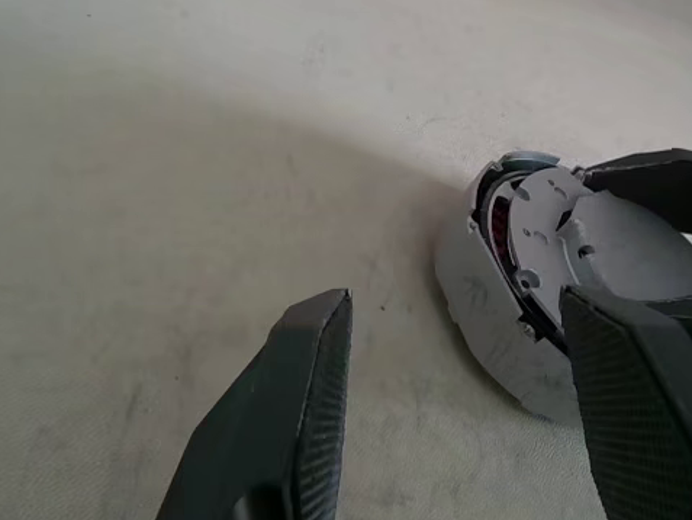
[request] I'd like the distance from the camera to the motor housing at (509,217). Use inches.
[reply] Approximately 6.3 inches.
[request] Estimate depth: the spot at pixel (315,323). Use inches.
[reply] Approximately 3.4 inches.
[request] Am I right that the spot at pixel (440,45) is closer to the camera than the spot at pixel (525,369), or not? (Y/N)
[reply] N.
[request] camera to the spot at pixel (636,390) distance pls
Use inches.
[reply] Approximately 2.8 inches.
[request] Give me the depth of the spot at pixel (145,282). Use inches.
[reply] Approximately 5.6 inches.
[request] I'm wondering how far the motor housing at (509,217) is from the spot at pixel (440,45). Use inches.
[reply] Approximately 6.0 inches.
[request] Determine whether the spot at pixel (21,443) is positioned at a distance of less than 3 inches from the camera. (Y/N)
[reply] N.
